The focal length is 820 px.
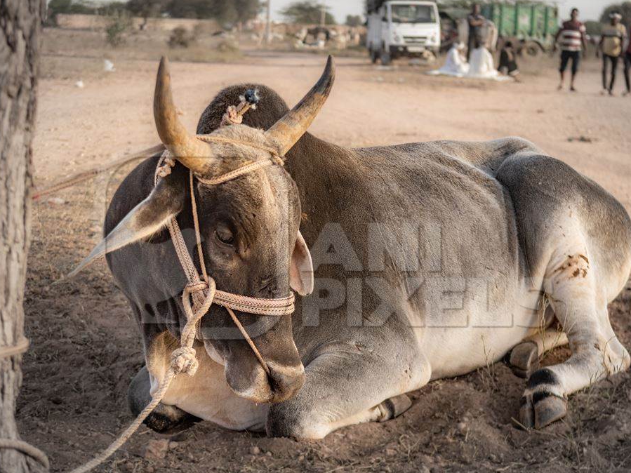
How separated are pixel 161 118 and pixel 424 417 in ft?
6.60

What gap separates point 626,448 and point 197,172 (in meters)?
2.15

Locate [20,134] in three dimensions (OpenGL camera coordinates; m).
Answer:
(-0.96, 0.33, -2.66)

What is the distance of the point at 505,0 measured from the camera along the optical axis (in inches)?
1321

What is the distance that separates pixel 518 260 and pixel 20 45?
2956 millimetres

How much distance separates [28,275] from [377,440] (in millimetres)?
2893

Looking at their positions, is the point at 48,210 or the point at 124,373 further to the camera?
the point at 48,210

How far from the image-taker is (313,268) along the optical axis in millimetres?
3826

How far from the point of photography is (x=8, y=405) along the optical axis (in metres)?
2.75

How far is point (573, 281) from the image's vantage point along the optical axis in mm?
4453

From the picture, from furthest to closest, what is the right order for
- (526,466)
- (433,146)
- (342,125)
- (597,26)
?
(597,26), (342,125), (433,146), (526,466)

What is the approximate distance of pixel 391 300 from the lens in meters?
3.95

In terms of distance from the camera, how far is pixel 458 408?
3978mm

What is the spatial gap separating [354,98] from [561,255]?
11.7m

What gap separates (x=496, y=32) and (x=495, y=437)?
2639cm

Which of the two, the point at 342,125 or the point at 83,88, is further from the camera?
the point at 83,88

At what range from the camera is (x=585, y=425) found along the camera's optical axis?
3.78 m

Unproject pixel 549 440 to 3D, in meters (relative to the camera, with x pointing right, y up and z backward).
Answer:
(1.04, -0.91, -3.64)

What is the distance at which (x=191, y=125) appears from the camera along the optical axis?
425 inches

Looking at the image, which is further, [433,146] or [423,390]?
[433,146]

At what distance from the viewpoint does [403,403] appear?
3908 millimetres

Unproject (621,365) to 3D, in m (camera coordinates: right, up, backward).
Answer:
(1.61, -0.68, -4.28)

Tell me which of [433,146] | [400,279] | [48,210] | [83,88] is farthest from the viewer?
[83,88]
